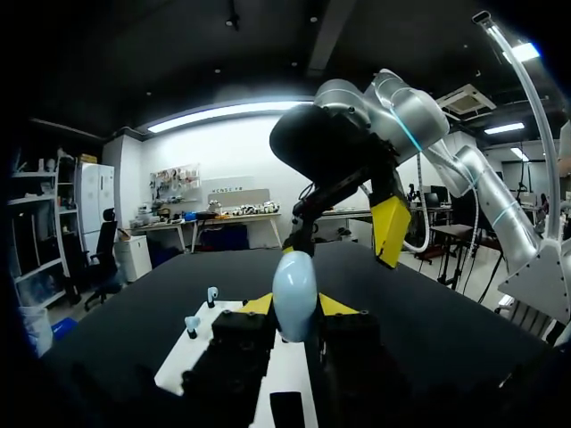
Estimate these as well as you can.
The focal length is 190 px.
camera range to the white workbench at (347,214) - 2256 mm
